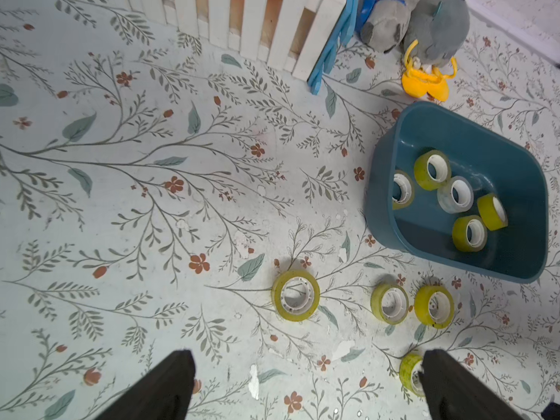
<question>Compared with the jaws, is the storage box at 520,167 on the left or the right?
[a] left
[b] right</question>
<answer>b</answer>
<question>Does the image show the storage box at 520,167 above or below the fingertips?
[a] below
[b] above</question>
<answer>b</answer>
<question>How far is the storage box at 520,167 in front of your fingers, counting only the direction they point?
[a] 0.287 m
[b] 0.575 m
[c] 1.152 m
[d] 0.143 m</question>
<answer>a</answer>
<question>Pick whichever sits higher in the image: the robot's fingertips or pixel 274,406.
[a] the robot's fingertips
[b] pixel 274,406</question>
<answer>a</answer>
